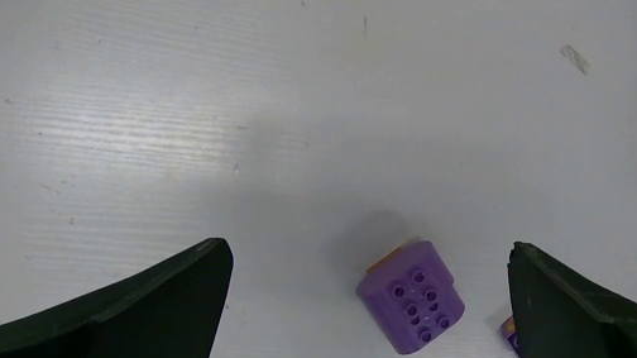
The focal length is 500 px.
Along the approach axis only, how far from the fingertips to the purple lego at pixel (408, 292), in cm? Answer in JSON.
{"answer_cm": 7.7}
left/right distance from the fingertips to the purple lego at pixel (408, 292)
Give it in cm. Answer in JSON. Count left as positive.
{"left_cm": -2.3}
